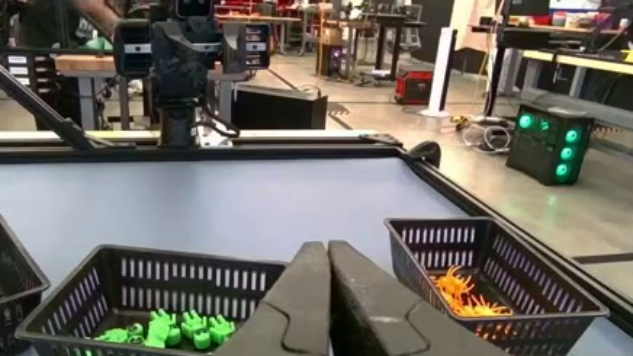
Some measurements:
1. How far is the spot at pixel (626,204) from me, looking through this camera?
318.3 cm.
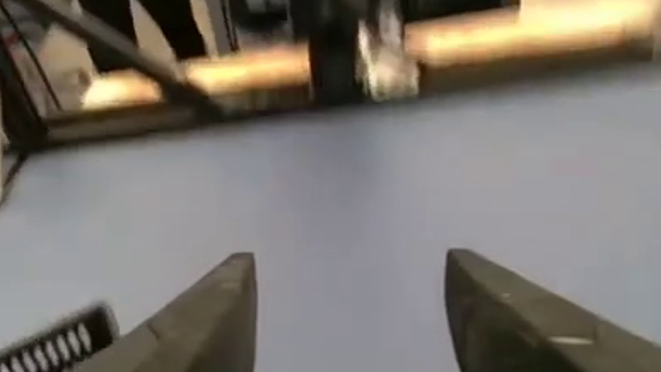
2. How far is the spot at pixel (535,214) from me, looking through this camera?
44.3 cm.
